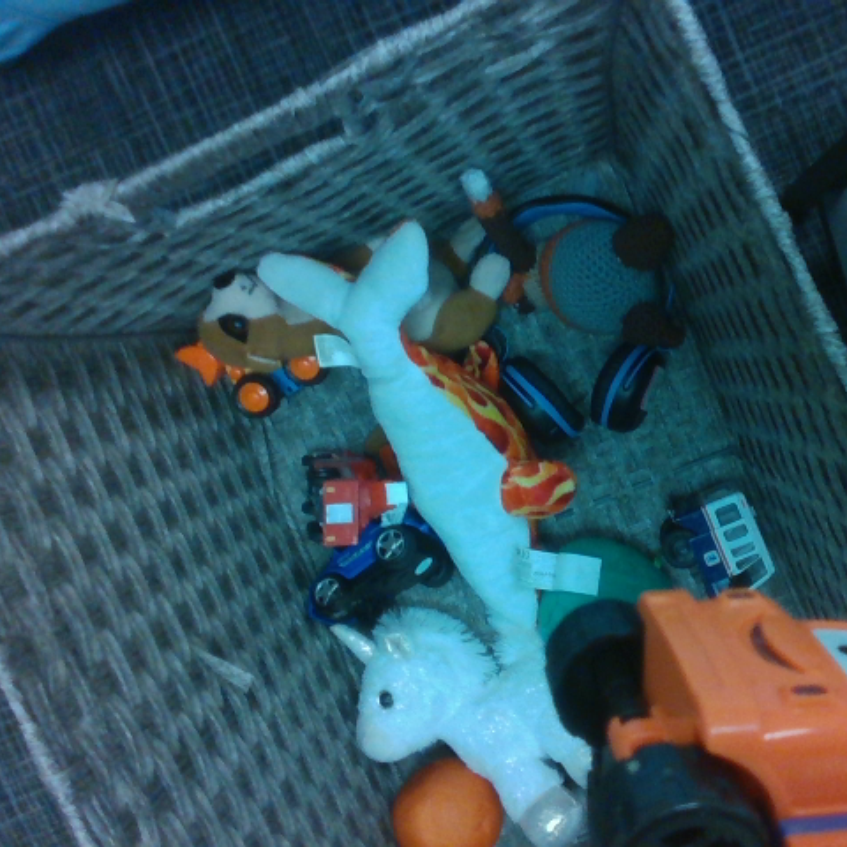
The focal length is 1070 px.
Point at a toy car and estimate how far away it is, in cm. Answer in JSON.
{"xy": [712, 533], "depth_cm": 62.3}
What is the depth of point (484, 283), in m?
0.60
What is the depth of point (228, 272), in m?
0.55
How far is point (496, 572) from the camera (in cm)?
59.8
